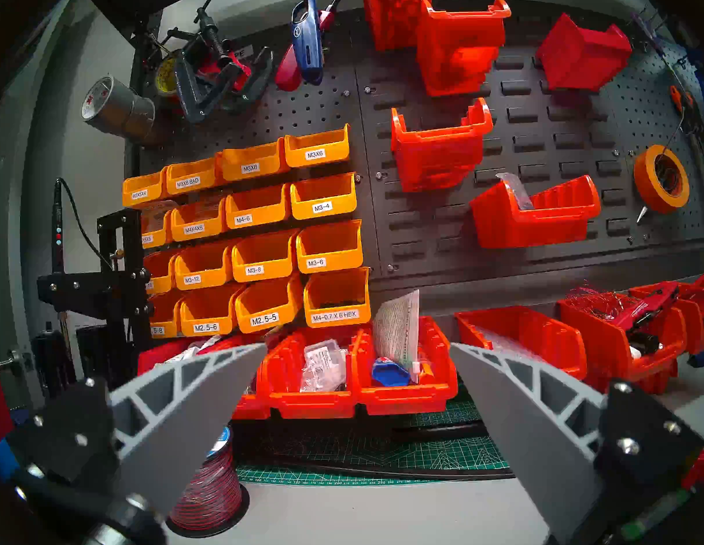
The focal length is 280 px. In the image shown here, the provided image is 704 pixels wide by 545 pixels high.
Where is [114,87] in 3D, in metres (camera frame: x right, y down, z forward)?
(-0.381, -0.295, 0.355)

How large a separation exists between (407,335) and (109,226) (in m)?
0.459

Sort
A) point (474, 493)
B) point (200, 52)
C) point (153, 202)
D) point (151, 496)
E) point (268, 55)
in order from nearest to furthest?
point (151, 496) < point (474, 493) < point (268, 55) < point (200, 52) < point (153, 202)

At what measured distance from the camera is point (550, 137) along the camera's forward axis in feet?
1.346

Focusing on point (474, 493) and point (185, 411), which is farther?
point (474, 493)

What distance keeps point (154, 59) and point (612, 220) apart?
0.964 metres

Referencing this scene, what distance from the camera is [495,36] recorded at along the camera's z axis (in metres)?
0.286

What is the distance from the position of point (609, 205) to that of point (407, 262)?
35.9 cm

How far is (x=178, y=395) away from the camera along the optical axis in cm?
6.9

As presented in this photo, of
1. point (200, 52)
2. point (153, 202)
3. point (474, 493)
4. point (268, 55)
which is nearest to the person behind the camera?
point (474, 493)

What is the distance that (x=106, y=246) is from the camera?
1.262 feet

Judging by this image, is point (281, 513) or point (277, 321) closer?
point (281, 513)

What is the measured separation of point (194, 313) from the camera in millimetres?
439

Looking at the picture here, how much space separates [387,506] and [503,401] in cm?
26.7

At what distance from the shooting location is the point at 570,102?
0.402m

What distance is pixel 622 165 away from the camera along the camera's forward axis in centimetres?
39.3

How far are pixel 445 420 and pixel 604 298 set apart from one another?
29.3cm

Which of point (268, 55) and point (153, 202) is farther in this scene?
point (153, 202)

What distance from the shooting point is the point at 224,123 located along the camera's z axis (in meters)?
0.485

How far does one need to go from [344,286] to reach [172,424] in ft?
1.246

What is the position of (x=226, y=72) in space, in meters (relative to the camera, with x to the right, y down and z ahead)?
(-0.155, -0.245, 0.308)

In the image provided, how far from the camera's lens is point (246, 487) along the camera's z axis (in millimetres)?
300

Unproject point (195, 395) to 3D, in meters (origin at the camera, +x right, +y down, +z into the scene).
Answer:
(-0.043, 0.034, 0.073)
